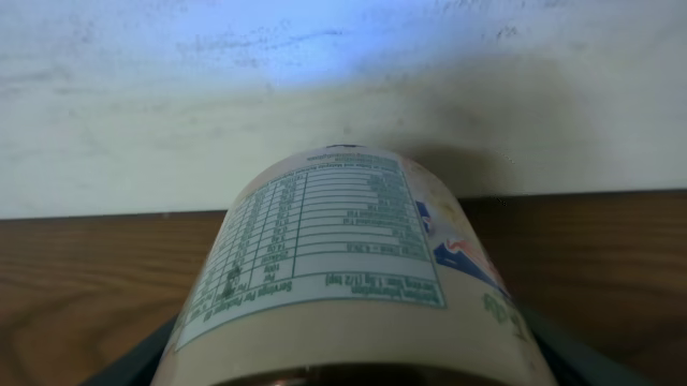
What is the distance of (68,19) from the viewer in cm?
13.5

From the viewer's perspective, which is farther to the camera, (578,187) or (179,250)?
(179,250)

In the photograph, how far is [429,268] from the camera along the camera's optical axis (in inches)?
2.39

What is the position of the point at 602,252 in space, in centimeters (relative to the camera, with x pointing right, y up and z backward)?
(16.2, -3.8, -21.2)

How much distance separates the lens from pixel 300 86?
6.11 inches

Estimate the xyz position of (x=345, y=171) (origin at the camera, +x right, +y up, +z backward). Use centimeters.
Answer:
(0.1, 0.5, -8.3)

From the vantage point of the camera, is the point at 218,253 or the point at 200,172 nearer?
the point at 218,253

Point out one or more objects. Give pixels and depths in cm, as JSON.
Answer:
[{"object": "cylindrical container", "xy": [344, 268], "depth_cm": 5.8}]

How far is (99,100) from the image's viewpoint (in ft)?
0.567

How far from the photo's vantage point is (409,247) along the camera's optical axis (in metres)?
0.064

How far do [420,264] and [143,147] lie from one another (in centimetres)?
19.8

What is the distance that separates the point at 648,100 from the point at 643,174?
6.0 cm

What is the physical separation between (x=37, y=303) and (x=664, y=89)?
42.0 cm

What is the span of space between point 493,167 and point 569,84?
0.199 ft

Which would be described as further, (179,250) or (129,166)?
(179,250)

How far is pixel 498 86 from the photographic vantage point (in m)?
0.145

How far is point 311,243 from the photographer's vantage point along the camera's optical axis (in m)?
0.064

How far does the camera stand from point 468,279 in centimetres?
6.2
